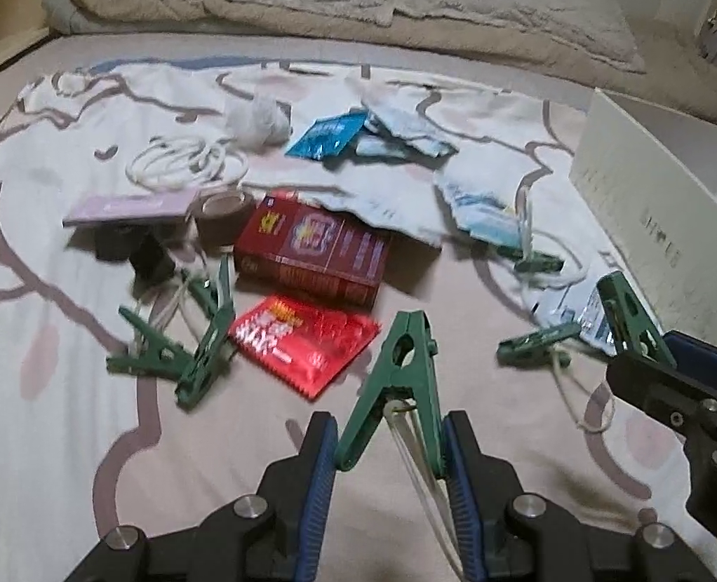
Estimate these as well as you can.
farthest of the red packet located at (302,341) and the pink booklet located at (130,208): The pink booklet
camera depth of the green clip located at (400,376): 11.9 cm
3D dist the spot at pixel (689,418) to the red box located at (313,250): 20.7 cm
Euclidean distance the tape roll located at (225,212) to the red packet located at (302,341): 10.2 cm
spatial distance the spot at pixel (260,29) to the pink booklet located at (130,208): 66.0 cm
